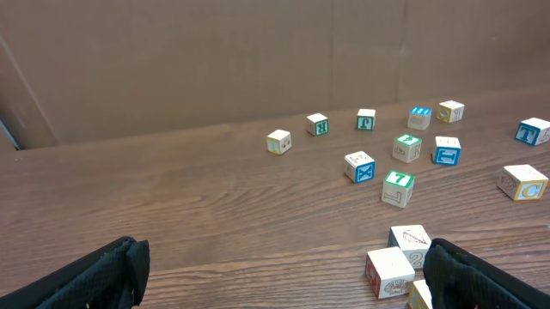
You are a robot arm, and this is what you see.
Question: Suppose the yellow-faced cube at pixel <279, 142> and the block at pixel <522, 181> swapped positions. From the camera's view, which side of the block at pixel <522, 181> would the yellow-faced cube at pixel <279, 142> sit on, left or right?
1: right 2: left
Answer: 1

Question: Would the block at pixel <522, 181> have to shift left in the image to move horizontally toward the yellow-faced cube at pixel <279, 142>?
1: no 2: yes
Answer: 2

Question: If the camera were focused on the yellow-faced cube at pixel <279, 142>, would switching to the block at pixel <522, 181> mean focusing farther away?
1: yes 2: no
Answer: 2

